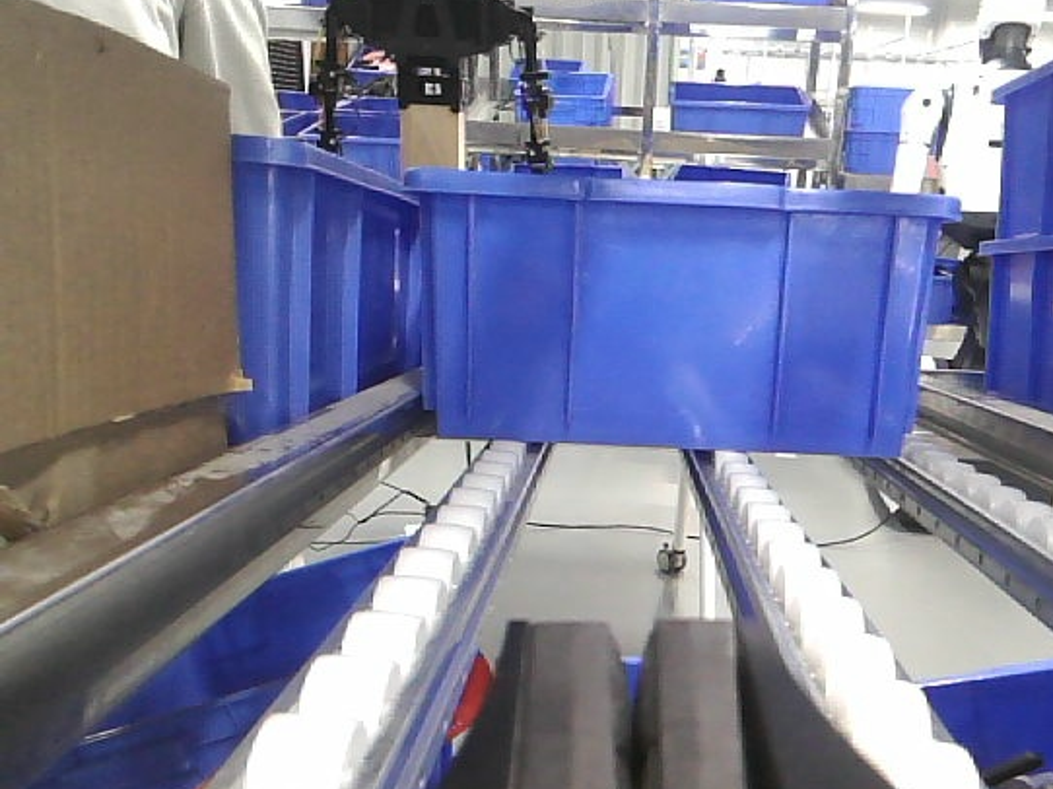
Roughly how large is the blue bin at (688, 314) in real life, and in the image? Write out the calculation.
Actual size ≈ 31.4 cm
Edges: (432, 302), (921, 325)
Apparent size = √((921 - 432)² + (325 - 302)²) = 490 px
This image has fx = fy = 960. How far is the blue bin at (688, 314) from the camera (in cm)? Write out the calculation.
Distance from the camera = focal length × actual size / apparent size = 960 × 31.4 / 490 = 61.5 cm
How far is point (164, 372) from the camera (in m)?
0.418
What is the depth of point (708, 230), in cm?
60.2
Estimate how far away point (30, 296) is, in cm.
32.6
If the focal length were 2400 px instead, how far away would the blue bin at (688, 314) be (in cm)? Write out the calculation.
Distance from the camera = focal length × actual size / apparent size = 2400 × 31.4 / 490 = 153.8 cm
